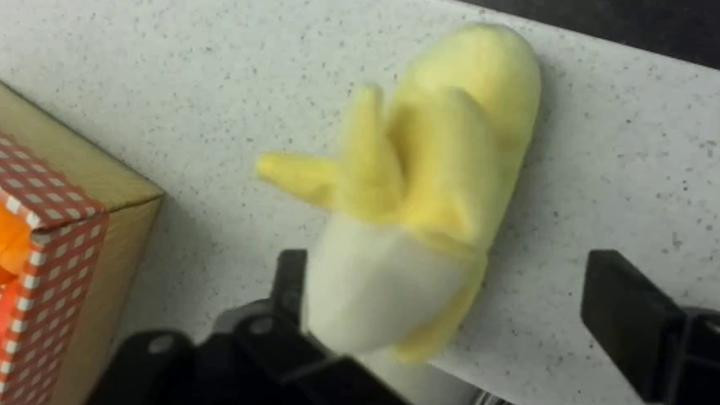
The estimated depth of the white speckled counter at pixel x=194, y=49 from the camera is 281 millimeters.
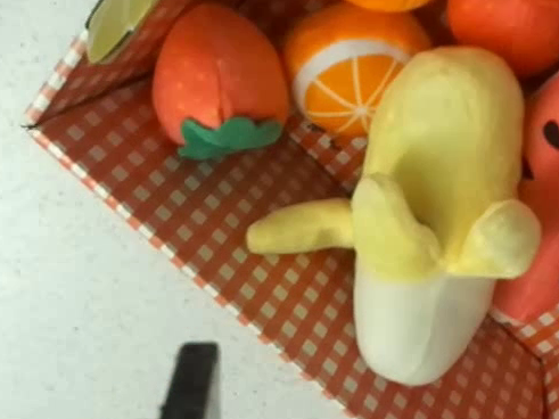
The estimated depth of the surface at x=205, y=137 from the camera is 302 millimeters.
